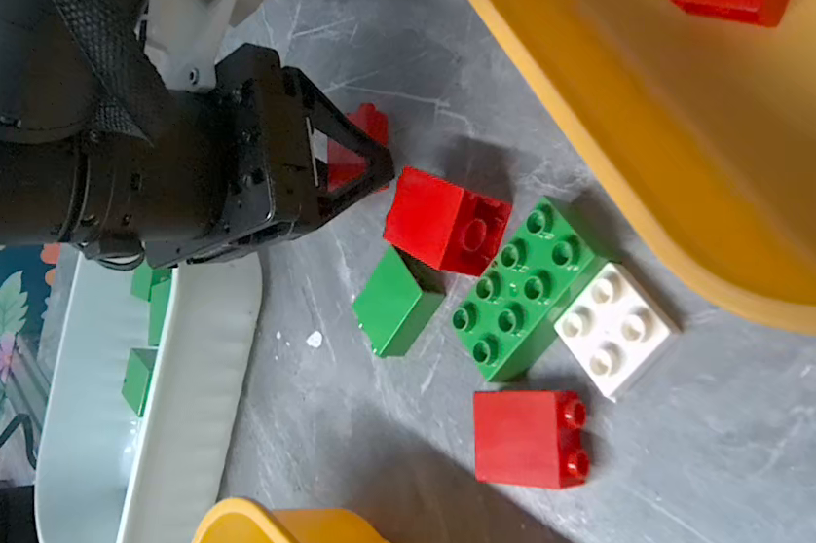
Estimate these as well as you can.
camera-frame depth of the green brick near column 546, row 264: 23.9 centimetres
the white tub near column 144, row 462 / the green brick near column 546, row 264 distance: 24.9 centimetres
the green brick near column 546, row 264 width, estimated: 3.2 centimetres
